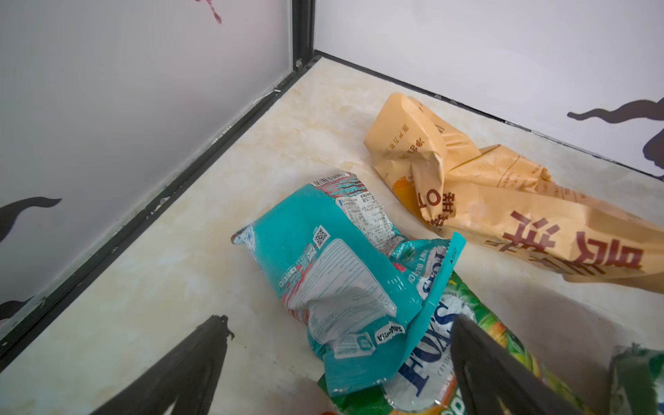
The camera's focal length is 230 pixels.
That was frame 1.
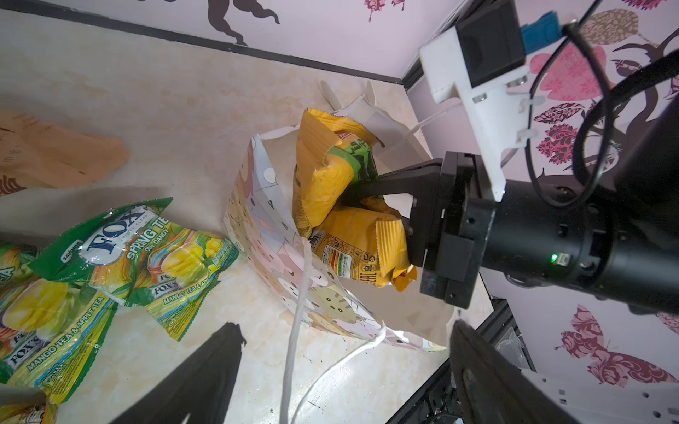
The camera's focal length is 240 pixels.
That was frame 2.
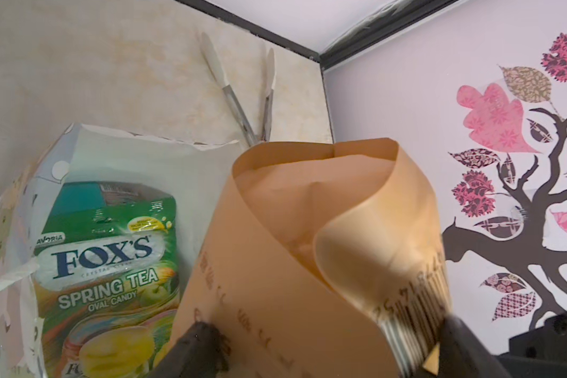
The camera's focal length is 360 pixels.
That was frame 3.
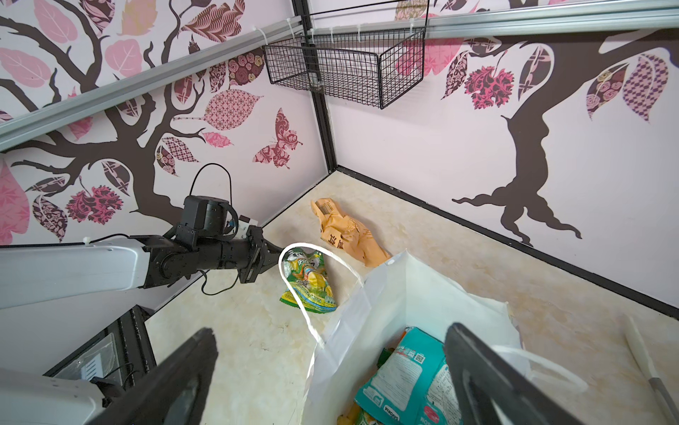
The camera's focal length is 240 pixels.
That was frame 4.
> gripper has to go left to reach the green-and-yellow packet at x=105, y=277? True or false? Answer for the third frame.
true
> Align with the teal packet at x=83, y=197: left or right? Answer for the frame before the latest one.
left
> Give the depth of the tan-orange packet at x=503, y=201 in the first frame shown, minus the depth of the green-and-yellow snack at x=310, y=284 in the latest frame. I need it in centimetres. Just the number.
-33.7
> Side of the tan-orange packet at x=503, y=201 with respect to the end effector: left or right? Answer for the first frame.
right
